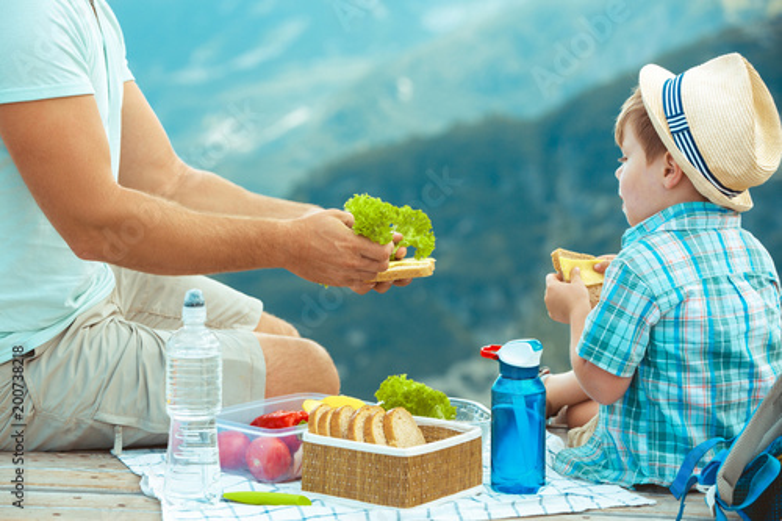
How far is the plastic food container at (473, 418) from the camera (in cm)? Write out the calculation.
Edge pixels: (449, 397), (489, 464)
Actual size ≈ 24.6 cm
Size in the image = √((489 − 449)² + (464 − 397)²) = 78 px
Focal length ≈ 900 px
Depth = focal length × actual size / size in the image = 900 × 24.6 / 78 = 283.8 cm
